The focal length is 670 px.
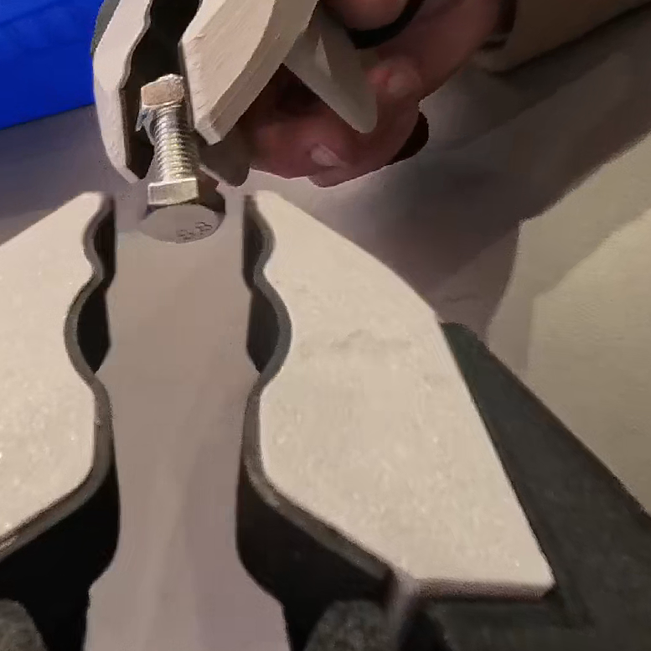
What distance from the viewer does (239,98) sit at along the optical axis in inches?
5.50

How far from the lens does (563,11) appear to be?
289 mm

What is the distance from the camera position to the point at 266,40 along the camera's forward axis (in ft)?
0.464

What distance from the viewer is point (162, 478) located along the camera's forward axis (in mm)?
256

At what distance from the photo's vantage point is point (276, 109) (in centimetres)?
21.3

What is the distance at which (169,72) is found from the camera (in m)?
0.171

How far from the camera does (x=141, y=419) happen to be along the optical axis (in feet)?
0.897

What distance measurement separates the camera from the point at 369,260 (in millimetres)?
109

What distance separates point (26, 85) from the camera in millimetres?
394

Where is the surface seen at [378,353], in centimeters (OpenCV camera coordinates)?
(0.6, 0.3, 9.2)
